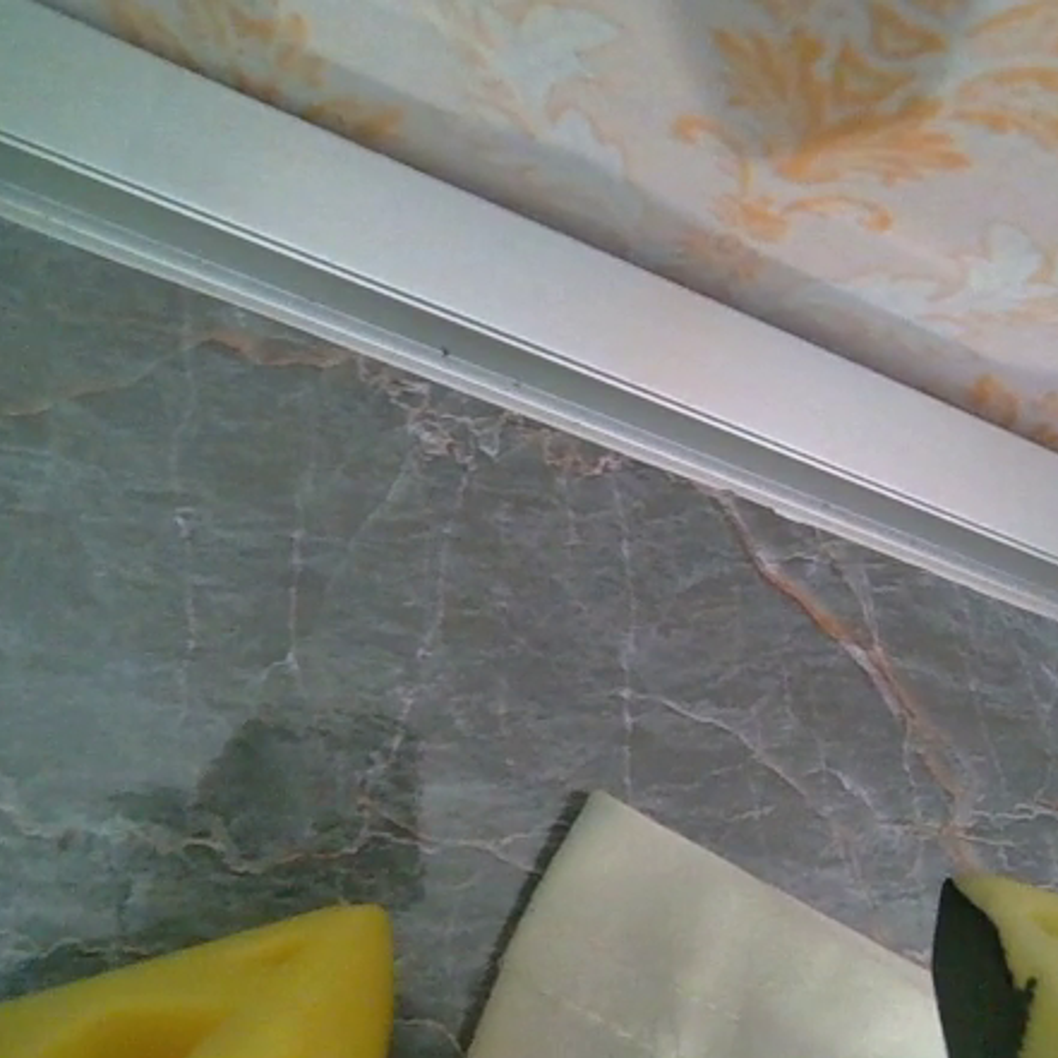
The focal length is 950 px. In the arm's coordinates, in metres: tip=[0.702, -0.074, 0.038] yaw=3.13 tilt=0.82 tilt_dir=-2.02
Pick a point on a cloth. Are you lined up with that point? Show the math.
Cloth: pixel (675, 1006)
Spot straight below the gripper: (613, 917)
Gap right in the picture ≈ 0.008 m
Gap up in the picture ≈ -0.010 m
Picture right, in the arm's axes = (cos(yaw), sin(yaw)) = (cos(3.13), sin(3.13)) = (-1.000, 0.012)
Picture up, in the arm's axes = (-sin(yaw), cos(yaw)) = (-0.012, -1.000)
Move = gap right × picture right + gap up × picture up = 0.008 × (-1.000, 0.012) + (-0.010) × (-0.012, -1.000) = (-0.008, 0.010) m
Goal = tip + move = (0.702, -0.074) + (-0.008, 0.010) = (0.694, -0.064) m
Length of the move = √((-0.008)² + 0.010²) = 0.013 m
Lined up (within 0.02 m)? 0.013 < 0.02, so yes
